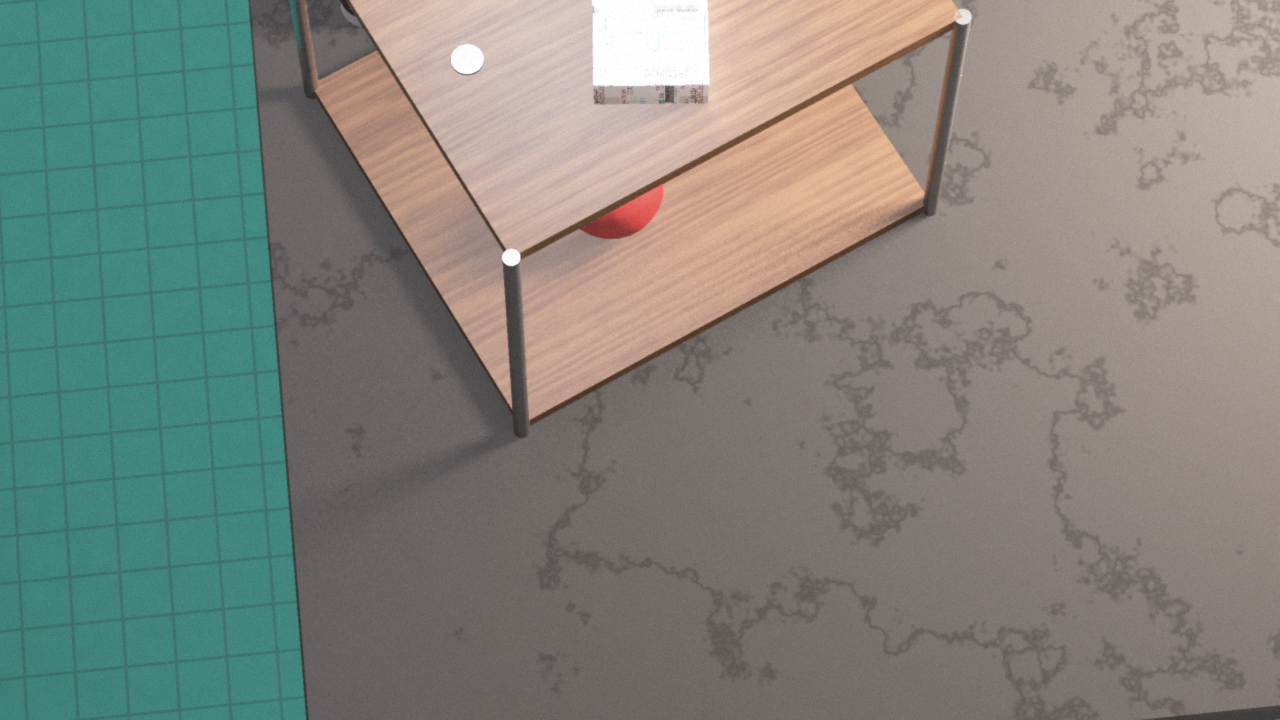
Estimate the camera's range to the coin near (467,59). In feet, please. 8.8
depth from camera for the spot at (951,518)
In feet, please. 9.5
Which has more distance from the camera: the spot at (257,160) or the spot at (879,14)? spot at (257,160)
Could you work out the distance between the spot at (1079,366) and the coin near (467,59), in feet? 1.8
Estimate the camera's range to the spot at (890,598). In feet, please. 9.4
